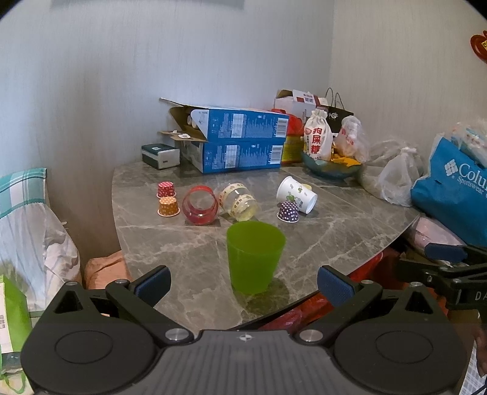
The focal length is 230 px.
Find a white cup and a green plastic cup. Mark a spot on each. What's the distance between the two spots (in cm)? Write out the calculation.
White cup: pixel (291, 191), depth ≈ 49.9 cm
Green plastic cup: pixel (254, 243), depth ≈ 29.7 cm
Gap across the image ≈ 13.0 cm
Depth gap = 49.9 - 29.7 = 20.2 cm
Distance = √(gap across the image² + depth gap²) = √(13.0² + 20.2²) = 24.0 cm
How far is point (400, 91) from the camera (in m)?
0.758
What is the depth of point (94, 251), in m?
0.818
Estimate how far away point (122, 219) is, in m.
0.422
